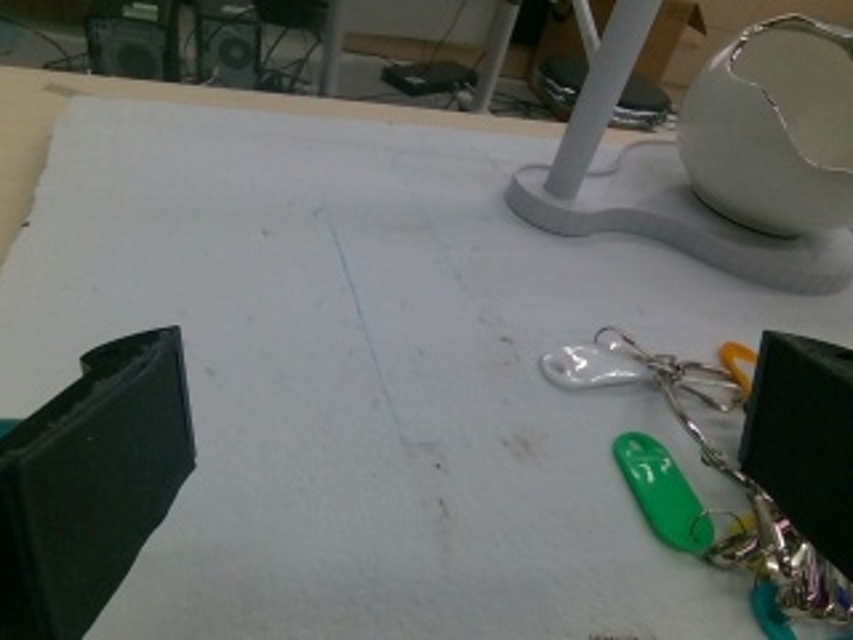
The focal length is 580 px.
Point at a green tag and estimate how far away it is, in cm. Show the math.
Location: (681, 524)
Opposite edges: (626, 432), (698, 553)
Apparent size = sqrt((698 - 626)^2 + (553 - 432)^2) = 141 px
Actual size ≈ 4.8 cm
Distance = focal length * actual size / apparent size = 580 * 4.8 / 141 = 19.7 cm
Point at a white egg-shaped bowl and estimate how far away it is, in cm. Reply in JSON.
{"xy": [849, 132], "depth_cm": 36.8}
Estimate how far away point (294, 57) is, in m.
1.968
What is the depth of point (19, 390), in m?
0.184
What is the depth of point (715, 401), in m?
0.246
